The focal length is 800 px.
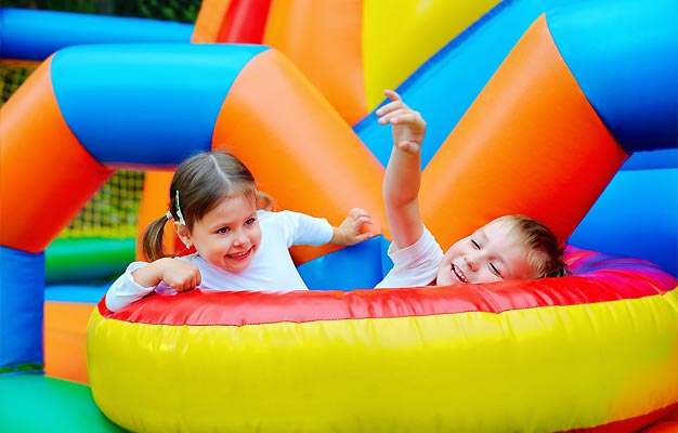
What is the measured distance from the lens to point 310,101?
5.93 ft

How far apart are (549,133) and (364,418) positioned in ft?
2.18

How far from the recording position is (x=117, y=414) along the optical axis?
1323 mm

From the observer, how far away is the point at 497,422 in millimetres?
1176

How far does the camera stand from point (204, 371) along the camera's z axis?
1174 mm

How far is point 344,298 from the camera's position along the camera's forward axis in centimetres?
122

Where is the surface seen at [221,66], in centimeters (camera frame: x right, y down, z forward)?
(-26, -33, 176)

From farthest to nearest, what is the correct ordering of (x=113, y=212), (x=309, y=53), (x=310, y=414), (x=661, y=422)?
(x=113, y=212) → (x=309, y=53) → (x=661, y=422) → (x=310, y=414)

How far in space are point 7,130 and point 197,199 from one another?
2.06 ft

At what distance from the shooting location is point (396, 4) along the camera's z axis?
2.18 meters

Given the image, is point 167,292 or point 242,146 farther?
point 242,146

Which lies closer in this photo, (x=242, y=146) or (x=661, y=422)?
(x=661, y=422)

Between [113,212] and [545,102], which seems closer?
[545,102]

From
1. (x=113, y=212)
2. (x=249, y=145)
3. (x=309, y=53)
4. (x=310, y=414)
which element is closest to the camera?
(x=310, y=414)

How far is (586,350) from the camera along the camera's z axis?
47.8 inches

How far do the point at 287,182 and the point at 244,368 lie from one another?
64cm

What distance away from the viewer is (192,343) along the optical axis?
46.8 inches

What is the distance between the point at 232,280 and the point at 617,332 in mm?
727

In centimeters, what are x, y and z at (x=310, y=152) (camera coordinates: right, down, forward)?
(-6, -14, 171)

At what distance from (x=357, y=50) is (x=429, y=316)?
1234mm

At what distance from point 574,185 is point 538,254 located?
5.8 inches

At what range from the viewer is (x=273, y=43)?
94.7 inches

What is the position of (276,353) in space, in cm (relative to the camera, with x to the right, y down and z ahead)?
(-9, 20, 115)
